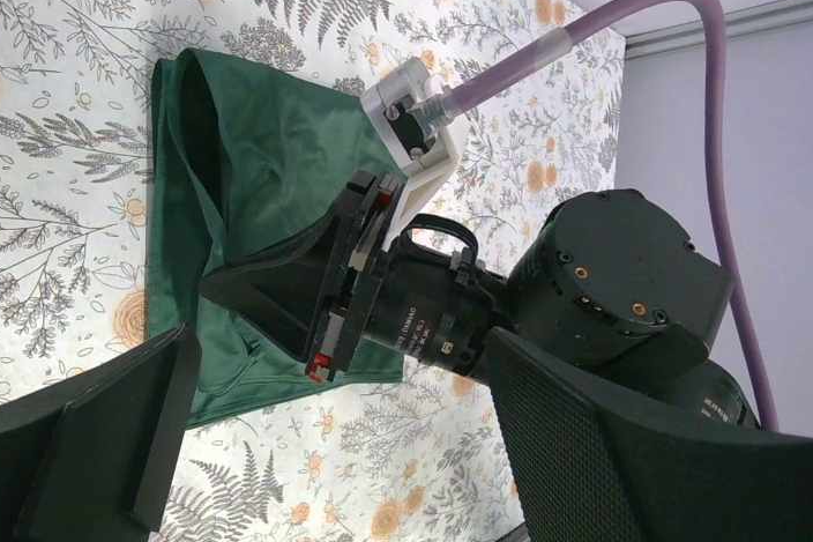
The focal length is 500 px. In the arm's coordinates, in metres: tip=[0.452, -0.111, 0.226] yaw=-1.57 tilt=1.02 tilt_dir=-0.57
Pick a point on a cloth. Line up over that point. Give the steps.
Cloth: pixel (266, 138)
Where the gripper would land: (116, 280)
Error right in the image ≈ 0.097 m
Error up in the image ≈ 0.097 m
Image right, in the arm's axes = (cos(yaw), sin(yaw)) = (cos(-1.57), sin(-1.57)) = (0.001, -1.000)
Image up, in the arm's axes = (-sin(yaw), cos(yaw)) = (1.000, 0.001)
Move = error right * image right + error up * image up = 0.097 * (0.001, -1.000) + 0.097 * (1.000, 0.001) = (0.097, -0.097) m
Target = tip + move = (0.452, -0.111) + (0.097, -0.097) = (0.549, -0.208) m
Length of the move = sqrt(0.097^2 + (-0.097)^2) = 0.137 m
Lined up before the move (within 0.02 m)? 0.137 >= 0.02, so no
